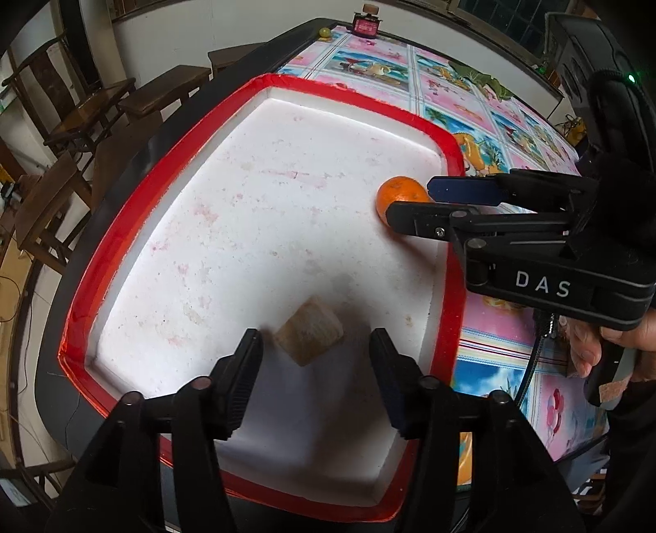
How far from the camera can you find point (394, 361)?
0.09 m

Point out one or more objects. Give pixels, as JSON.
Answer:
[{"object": "red box", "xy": [367, 26]}, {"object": "small yellow-green fruit", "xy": [325, 31]}]

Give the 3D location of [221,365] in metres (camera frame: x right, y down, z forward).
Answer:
(-0.037, 0.037, 0.089)

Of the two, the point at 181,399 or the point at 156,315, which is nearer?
the point at 181,399

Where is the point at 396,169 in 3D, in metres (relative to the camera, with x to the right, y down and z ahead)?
(0.068, -0.084, 0.194)

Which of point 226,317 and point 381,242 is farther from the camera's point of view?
point 381,242

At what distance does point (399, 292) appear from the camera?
0.15 m

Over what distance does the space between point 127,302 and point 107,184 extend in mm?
620

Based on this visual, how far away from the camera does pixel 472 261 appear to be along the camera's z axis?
7.3 cm

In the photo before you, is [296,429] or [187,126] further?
[187,126]

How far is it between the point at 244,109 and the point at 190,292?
0.570ft

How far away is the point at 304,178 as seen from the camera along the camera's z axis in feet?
0.58

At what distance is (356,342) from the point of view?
5.34 inches

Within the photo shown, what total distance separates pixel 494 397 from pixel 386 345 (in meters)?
0.05

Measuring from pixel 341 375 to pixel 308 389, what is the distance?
19 mm

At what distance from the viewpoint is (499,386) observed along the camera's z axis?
0.14m

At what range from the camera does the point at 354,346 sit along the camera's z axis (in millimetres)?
135

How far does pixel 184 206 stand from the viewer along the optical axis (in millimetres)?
158
